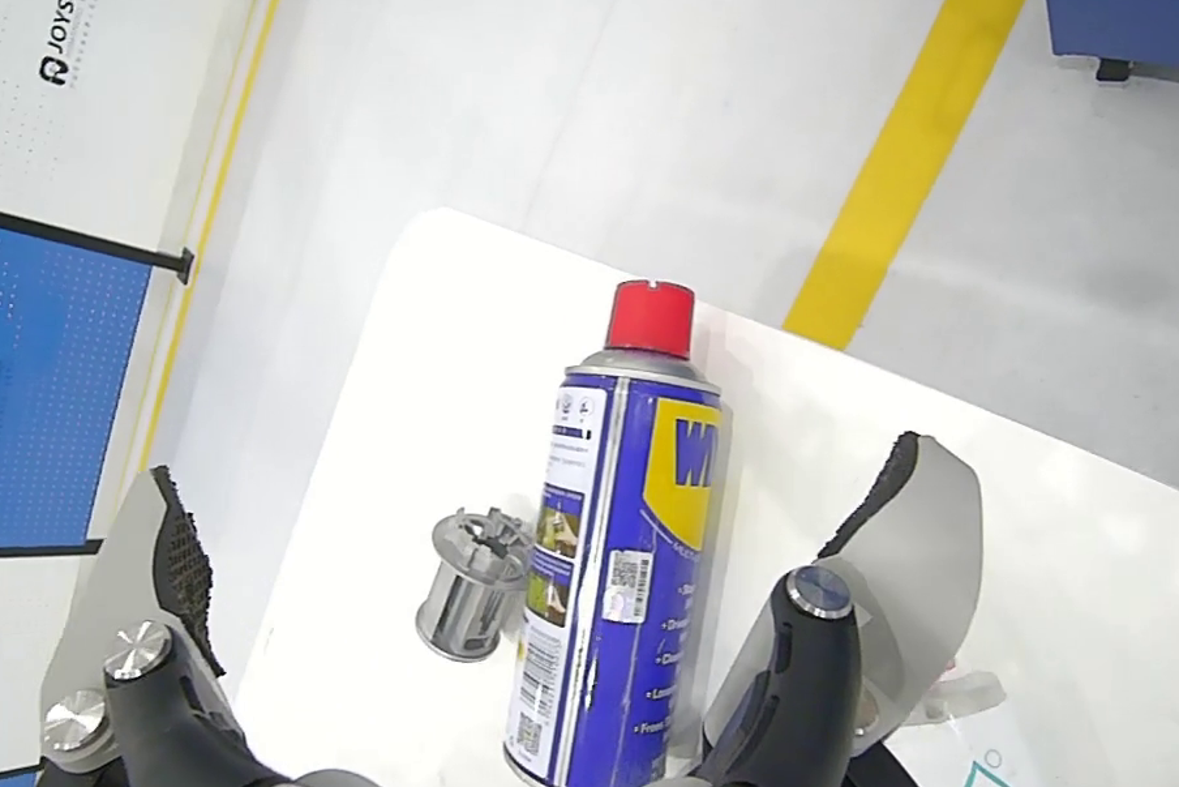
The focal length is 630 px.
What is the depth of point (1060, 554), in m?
0.18
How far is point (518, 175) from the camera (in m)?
1.37
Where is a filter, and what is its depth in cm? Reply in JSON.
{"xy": [468, 589], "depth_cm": 29.3}
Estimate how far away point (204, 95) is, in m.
2.44
